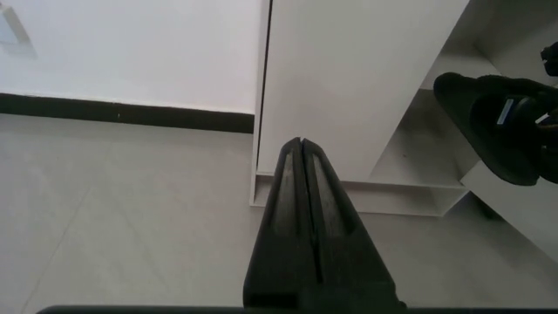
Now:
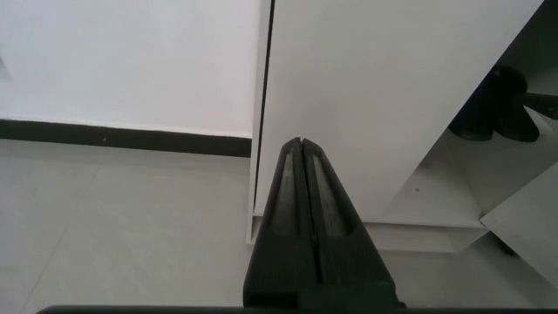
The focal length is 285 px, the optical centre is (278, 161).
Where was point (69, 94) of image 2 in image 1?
[88, 72]
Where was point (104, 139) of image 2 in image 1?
[118, 115]
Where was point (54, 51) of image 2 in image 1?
[77, 31]
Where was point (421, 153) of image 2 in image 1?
[402, 109]
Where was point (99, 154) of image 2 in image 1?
[114, 130]
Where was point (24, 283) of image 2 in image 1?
[53, 238]
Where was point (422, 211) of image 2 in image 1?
[408, 173]
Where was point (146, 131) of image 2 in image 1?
[157, 107]
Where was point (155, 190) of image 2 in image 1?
[166, 160]
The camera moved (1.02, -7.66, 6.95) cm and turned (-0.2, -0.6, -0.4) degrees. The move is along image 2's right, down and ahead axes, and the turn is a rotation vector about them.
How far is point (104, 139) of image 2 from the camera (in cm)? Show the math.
Match in image 1: (118, 115)
Lens distortion: small
With the camera's turn undone = (118, 115) rotated by (0.2, 0.6, 0.4) degrees = (122, 113)
Shift in y = 113 - 139 = -26 px
Pixels from centre = 113 - 161 = -48 px
Depth = (focal length × move down - pixels from centre × move ahead) / shift = (285 × (-7.66) - (-48) × 6.95) / (-26) = (-2183.1 - (-333.6)) / (-26) = -1849.5 / (-26) = 71.1 cm
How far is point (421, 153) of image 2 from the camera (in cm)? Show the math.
Match in image 1: (402, 109)
Lens distortion: small
With the camera's turn undone = (402, 109) rotated by (0.2, 0.6, 0.4) degrees = (406, 109)
Shift in y = 109 - 153 = -44 px
Pixels from centre = 109 - 161 = -52 px
Depth = (focal length × move down - pixels from centre × move ahead) / shift = (285 × (-7.66) - (-52) × 6.95) / (-44) = (-2183.1 - (-361.4)) / (-44) = -1821.7 / (-44) = 41.4 cm
